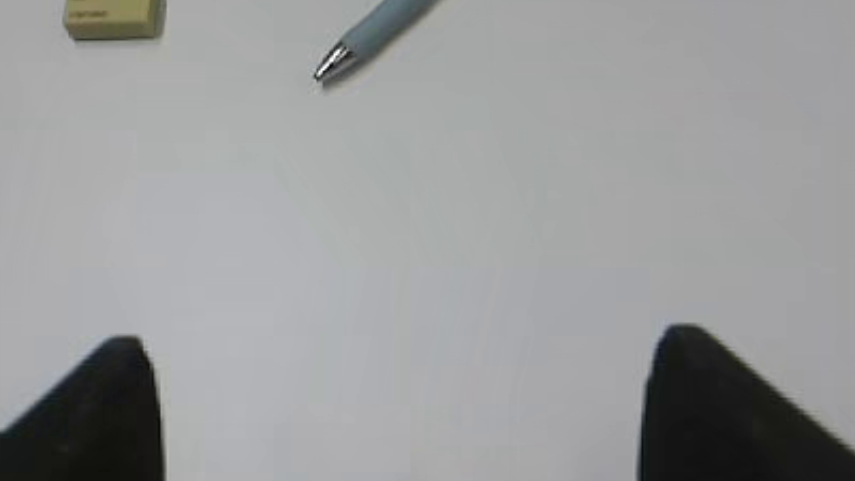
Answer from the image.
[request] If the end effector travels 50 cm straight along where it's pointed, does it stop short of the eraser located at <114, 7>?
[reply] no
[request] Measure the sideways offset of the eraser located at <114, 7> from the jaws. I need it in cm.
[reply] left 10.1 cm
